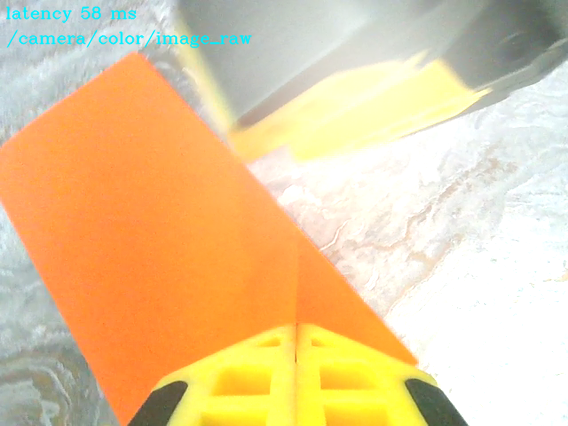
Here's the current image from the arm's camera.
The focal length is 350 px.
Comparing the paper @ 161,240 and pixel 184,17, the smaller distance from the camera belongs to pixel 184,17.
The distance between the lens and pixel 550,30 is 76 mm.
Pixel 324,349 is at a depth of 75 mm.
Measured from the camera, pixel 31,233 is 158 mm away.
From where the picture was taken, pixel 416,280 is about 135 mm away.
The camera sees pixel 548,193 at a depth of 139 mm.
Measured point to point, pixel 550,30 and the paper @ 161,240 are 144 mm apart.
